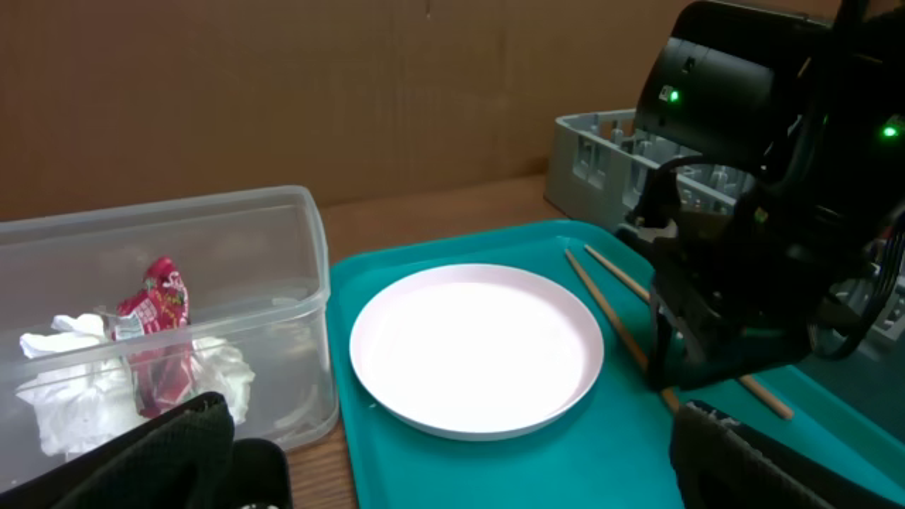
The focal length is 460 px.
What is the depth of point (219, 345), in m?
0.232
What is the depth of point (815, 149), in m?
0.198
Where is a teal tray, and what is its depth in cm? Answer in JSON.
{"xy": [591, 461], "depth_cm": 27.5}
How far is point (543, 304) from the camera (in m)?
0.392
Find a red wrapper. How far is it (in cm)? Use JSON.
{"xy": [152, 311], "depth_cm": 33.1}
